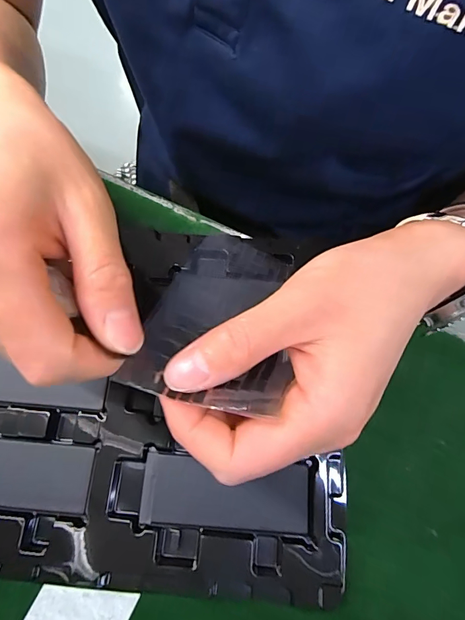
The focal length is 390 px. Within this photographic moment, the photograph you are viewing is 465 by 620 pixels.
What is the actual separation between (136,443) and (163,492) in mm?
32

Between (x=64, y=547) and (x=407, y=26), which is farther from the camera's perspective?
(x=64, y=547)

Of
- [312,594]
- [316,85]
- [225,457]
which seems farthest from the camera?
[312,594]

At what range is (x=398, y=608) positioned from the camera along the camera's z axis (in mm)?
214

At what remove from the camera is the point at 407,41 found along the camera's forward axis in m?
0.151

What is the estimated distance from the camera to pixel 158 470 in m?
0.228

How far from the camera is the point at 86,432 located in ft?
0.780

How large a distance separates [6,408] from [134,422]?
8.4 centimetres

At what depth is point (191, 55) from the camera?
0.661ft

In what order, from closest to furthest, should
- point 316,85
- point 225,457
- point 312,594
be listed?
point 225,457 < point 316,85 < point 312,594

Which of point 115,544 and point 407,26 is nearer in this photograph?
point 407,26

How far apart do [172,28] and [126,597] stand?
302mm

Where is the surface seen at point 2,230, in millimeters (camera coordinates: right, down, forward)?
(-69, -24, 117)

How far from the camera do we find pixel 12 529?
217 millimetres

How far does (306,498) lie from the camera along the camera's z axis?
0.724 feet

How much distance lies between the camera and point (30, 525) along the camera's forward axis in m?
0.219

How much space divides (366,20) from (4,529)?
0.306 metres

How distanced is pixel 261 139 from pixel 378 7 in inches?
3.48

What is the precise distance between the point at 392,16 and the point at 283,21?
0.149ft

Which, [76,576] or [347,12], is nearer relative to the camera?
[347,12]

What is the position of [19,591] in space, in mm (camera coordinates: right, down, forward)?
(-117, 155, 212)

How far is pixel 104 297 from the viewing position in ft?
0.447

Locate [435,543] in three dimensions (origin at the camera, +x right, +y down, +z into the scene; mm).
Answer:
(116, 133, 220)
